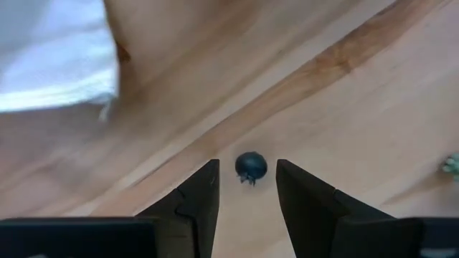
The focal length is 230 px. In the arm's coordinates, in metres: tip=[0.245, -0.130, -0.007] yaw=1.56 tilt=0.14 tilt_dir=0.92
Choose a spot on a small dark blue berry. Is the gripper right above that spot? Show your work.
Small dark blue berry: at (251, 162)
Where the gripper would land: (251, 168)
Offset right in the picture: about 0.000 m
Offset up in the picture: about 0.003 m
Picture right, in the arm's axes = (cos(yaw), sin(yaw)) = (cos(1.56), sin(1.56)) = (0.011, 1.000)
Picture up, in the arm's axes = (-sin(yaw), cos(yaw)) = (-1.000, 0.011)
Move = offset right * picture right + offset up * picture up = 0.000 * (0.011, 1.000) + 0.003 * (-1.000, 0.011) = (-0.003, 0.000) m
Target = tip + move = (0.245, -0.130) + (-0.003, 0.000) = (0.242, -0.130) m
Distance to move = sqrt((-0.003)^2 + 0.000^2) = 0.003 m
Lined up (within 0.02 m)? 0.003 < 0.02, so yes
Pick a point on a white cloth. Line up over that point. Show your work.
White cloth: at (59, 60)
Where the gripper would land: (251, 168)
Offset right in the picture: about -0.071 m
Offset up in the picture: about 0.052 m
Picture right, in the arm's axes = (cos(yaw), sin(yaw)) = (cos(1.56), sin(1.56)) = (0.011, 1.000)
Picture up, in the arm's axes = (-sin(yaw), cos(yaw)) = (-1.000, 0.011)
Move = offset right * picture right + offset up * picture up = -0.071 * (0.011, 1.000) + 0.052 * (-1.000, 0.011) = (-0.053, -0.070) m
Target = tip + move = (0.245, -0.130) + (-0.053, -0.070) = (0.192, -0.200) m
Distance to move = sqrt((-0.053)^2 + (-0.070)^2) = 0.088 m
Lined up already (within 0.02 m)? 0.088 >= 0.02, so no
